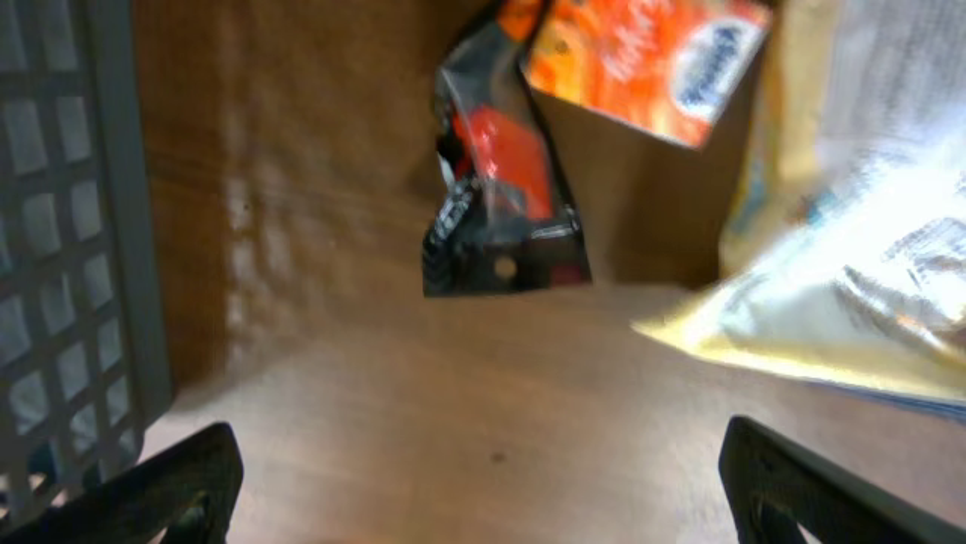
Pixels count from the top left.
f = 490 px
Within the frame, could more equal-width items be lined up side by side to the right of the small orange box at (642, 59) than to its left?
no
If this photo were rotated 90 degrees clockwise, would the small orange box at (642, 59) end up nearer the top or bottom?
bottom
